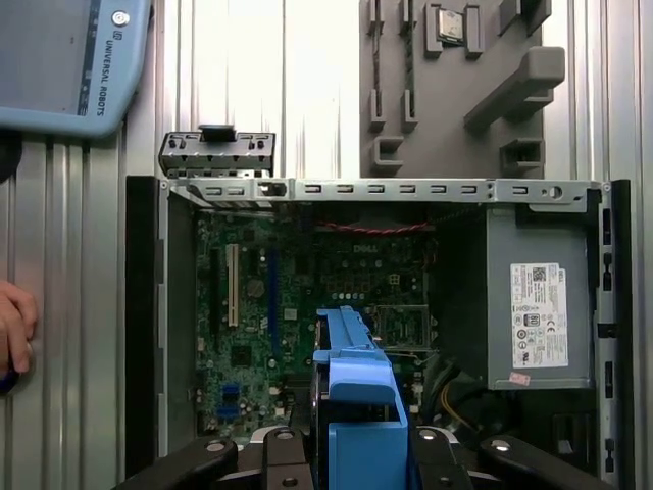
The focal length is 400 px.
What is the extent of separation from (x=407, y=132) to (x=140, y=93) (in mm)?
305

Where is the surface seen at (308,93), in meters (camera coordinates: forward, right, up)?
(0.460, -0.021, 0.180)

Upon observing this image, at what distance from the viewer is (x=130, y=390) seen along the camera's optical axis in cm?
27.3

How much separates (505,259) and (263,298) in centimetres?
24.5

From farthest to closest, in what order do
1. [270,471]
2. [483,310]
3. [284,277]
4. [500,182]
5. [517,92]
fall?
[284,277]
[517,92]
[483,310]
[500,182]
[270,471]

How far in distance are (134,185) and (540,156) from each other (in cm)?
39.0

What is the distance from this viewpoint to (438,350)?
0.415 m

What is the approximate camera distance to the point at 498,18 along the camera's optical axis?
0.461 metres

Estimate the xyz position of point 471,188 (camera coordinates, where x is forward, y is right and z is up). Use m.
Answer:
(0.286, 0.103, 0.044)

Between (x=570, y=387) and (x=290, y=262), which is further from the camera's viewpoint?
(x=290, y=262)

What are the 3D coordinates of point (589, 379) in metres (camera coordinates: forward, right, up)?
(0.302, 0.198, -0.097)

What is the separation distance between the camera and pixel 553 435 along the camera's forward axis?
1.003 ft

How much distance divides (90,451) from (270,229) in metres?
0.316

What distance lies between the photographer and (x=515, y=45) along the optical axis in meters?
0.463

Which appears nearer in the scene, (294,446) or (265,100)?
(294,446)

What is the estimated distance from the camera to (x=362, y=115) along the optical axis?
0.457m

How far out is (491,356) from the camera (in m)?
0.299

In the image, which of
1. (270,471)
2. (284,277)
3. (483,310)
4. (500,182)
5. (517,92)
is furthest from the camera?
(284,277)

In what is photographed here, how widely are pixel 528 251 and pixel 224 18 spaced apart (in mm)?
409

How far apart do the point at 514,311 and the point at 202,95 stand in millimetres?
391

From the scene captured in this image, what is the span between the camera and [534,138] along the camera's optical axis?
42.1cm

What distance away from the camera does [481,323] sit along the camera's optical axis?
12.25 inches

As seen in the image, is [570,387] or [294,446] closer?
[294,446]
